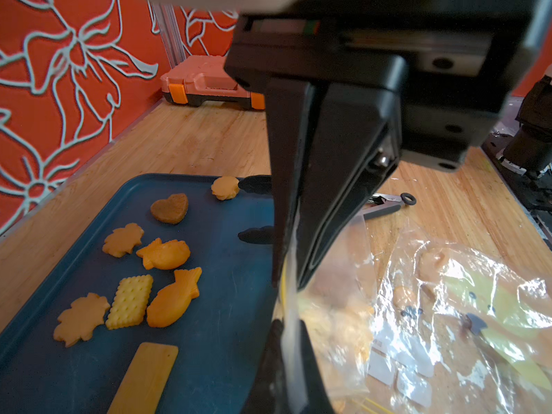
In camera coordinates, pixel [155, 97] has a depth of 62.3 centimeters.
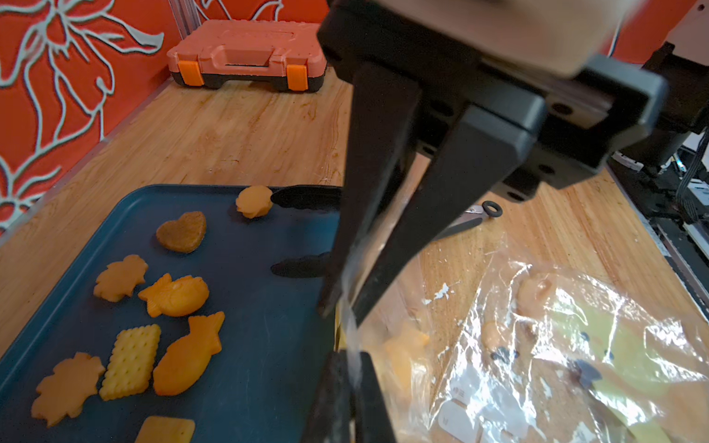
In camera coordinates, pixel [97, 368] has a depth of 24.9 centimeters.
